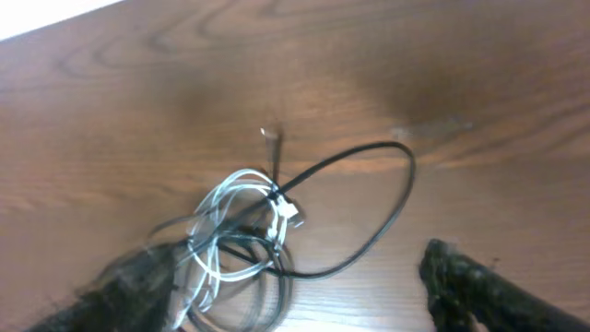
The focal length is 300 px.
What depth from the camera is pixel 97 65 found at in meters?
0.494

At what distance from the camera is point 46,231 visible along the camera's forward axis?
448mm

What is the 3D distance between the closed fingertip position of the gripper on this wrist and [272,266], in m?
0.263

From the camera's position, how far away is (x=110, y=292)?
0.071 m

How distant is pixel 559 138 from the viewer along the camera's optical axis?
0.956ft

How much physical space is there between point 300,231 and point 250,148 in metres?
0.122

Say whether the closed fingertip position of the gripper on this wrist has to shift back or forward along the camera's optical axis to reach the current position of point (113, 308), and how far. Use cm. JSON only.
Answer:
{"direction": "back", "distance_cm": 2.4}

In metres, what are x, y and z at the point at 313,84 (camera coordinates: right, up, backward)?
(0.027, 0.101, -0.377)

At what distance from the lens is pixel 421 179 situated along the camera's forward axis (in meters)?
0.319

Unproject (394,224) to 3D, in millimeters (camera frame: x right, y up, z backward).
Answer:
(108, -64, -317)

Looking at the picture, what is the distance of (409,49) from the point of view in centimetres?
35.2

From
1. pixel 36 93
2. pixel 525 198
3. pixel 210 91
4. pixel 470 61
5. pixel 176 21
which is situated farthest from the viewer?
pixel 36 93

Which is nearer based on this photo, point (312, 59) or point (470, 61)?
point (470, 61)

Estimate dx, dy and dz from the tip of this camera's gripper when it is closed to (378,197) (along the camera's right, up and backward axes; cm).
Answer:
(9.4, -0.1, -23.3)

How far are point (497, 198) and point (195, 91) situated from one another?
39.1cm

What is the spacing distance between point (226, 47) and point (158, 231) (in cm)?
27.1

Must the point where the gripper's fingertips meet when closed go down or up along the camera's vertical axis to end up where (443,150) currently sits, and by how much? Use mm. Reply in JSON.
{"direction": "up", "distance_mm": 50}

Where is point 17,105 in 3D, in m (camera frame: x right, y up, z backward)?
(-0.490, 0.105, -0.528)

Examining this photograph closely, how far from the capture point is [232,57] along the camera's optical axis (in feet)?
1.379

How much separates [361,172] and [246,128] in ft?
0.518

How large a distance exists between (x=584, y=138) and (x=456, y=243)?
6.19 inches

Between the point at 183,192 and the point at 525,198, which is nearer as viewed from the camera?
the point at 525,198

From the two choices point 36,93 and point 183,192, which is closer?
point 183,192

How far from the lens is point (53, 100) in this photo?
50.5 cm

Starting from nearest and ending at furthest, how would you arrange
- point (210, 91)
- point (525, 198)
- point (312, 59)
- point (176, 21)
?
point (525, 198), point (312, 59), point (210, 91), point (176, 21)

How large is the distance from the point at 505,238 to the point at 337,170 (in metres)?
0.177

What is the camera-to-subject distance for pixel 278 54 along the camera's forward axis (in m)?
0.400
